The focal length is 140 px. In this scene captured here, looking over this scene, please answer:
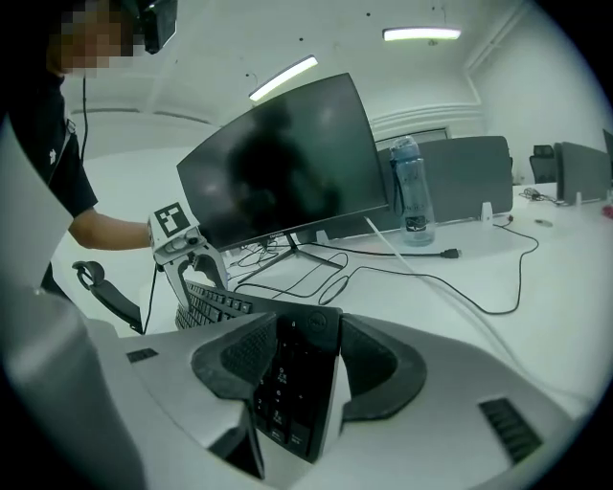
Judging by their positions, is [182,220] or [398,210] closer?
[182,220]

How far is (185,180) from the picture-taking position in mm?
398

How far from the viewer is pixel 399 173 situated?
269mm

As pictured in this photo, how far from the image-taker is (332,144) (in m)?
0.293

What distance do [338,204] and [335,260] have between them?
0.145 metres

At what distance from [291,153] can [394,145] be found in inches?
9.50

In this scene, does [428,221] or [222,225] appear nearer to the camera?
[428,221]

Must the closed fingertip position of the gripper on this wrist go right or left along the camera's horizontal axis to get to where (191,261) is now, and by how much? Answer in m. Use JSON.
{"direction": "left", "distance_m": 0.228}

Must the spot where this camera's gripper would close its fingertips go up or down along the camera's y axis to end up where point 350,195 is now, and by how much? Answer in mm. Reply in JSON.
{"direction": "up", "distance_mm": 168}

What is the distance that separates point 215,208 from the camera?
1.372ft

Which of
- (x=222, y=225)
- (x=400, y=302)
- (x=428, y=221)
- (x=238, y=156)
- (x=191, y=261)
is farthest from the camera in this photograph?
(x=222, y=225)

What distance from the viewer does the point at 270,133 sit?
0.303m

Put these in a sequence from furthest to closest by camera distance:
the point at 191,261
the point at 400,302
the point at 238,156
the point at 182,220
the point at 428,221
the point at 238,156
the point at 428,221
the point at 191,261
the point at 182,220
the point at 400,302

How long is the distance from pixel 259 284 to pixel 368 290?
280mm

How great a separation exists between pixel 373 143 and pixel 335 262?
30.3cm

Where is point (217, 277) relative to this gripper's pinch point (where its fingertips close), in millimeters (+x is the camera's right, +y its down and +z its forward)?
(-173, 14, 147)

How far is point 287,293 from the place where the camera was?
301 millimetres

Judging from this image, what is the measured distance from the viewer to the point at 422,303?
6.44 inches

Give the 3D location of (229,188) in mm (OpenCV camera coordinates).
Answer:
(-236, -163, 381)

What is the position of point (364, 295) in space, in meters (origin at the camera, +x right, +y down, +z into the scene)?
(0.093, 0.088, 0.226)

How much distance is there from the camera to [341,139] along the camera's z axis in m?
0.285

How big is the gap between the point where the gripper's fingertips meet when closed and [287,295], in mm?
200

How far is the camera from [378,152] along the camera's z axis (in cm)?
31.7

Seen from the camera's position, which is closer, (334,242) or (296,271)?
(296,271)

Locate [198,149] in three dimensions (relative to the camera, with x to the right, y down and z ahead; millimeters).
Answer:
(-352, -299, 346)

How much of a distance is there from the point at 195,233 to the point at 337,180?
12.66 inches

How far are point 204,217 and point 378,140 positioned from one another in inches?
148.98
